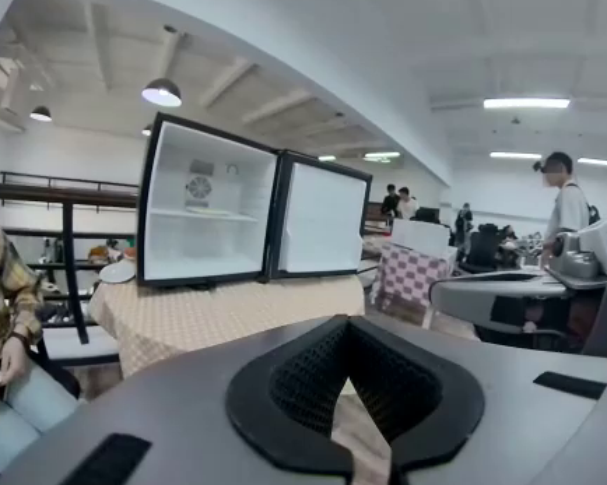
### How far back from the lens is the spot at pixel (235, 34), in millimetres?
About 1057mm from the camera.

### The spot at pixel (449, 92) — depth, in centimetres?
Approximately 270.5cm.

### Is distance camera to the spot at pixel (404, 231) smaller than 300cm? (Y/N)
Y

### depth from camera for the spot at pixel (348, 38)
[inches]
65.2in from the camera.

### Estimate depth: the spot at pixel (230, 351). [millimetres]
The depth is 77mm.

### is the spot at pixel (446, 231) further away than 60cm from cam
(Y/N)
Y

